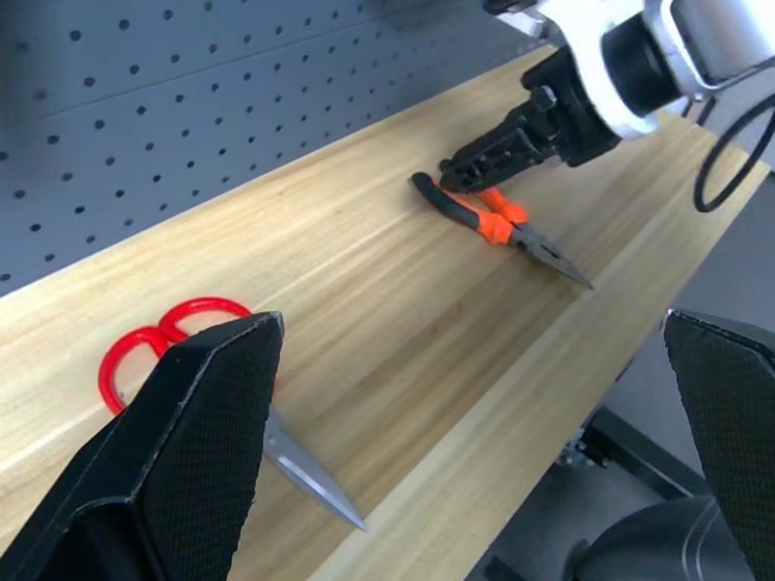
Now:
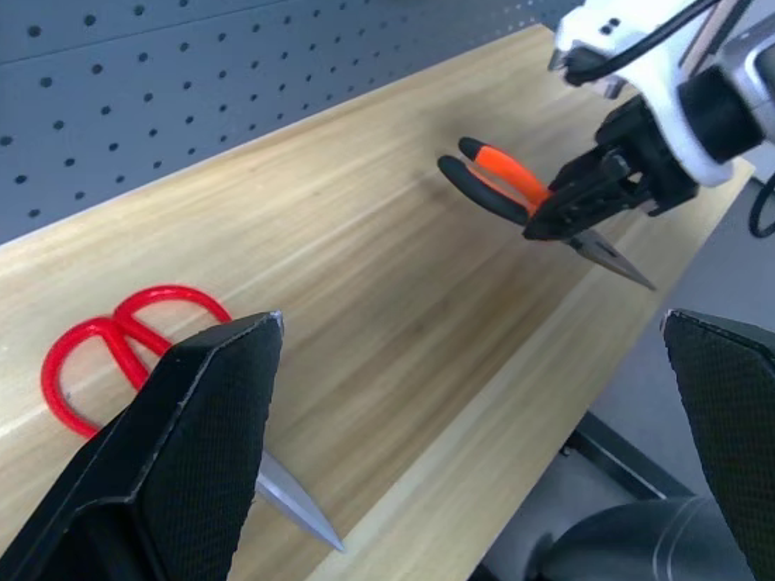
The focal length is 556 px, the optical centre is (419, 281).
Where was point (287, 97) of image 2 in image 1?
[309, 127]
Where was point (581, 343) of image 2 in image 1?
[592, 340]
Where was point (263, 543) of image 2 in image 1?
[292, 522]
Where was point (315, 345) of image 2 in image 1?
[338, 347]
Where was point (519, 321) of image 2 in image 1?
[531, 320]
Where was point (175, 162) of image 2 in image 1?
[211, 190]
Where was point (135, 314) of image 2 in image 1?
[178, 323]
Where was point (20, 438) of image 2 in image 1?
[81, 431]
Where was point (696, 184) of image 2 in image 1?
moved
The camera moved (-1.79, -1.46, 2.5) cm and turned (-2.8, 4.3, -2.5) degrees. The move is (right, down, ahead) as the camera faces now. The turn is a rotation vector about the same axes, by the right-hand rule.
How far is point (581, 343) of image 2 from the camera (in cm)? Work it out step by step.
Same point in image 1: (592, 340)
Lens distortion: small
With the camera's turn undone = (592, 340) rotated by (2.8, -4.3, 2.5) degrees = (545, 318)
Parallax in x = 545 - 581 = -36 px
Pixels from centre = 545 - 419 = 126 px
Depth = (focal length * move right - pixels from centre * move ahead) / parallax = (556 * (-1.79) - 126 * 2.5) / (-36) = (-995.24 - 315) / (-36) = -1310.24 / (-36) = 36.4 cm
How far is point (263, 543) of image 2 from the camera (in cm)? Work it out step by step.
Same point in image 1: (292, 522)
Lens distortion: small
With the camera's turn undone = (292, 522) rotated by (2.8, -4.3, 2.5) degrees = (240, 488)
Parallax in y = 488 - 543 = -55 px
Pixels from centre = 488 - 281 = 207 px
Depth = (focal length * move down - pixels from centre * move ahead) / parallax = (556 * (-1.46) - 207 * 2.5) / (-55) = (-811.76 - 517.5) / (-55) = -1329.26 / (-55) = 24.2 cm
